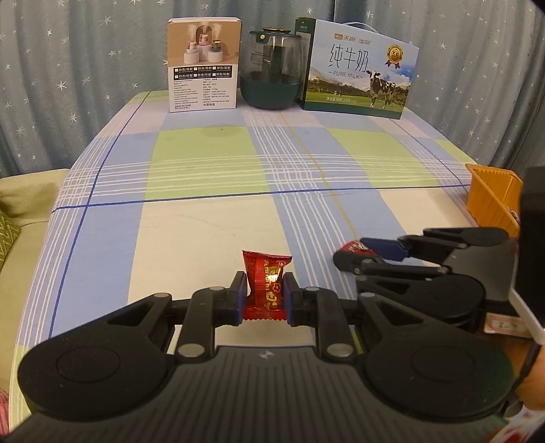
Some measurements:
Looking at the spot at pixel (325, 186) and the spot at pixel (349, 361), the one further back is the spot at pixel (325, 186).
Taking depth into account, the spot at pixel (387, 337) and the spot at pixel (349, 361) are fifteen millimetres apart.
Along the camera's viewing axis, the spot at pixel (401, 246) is one hundred ninety-seven millimetres out.
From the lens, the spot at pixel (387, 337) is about sixty-one millimetres away.
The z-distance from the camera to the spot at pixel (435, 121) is eight hundred seventeen millimetres.
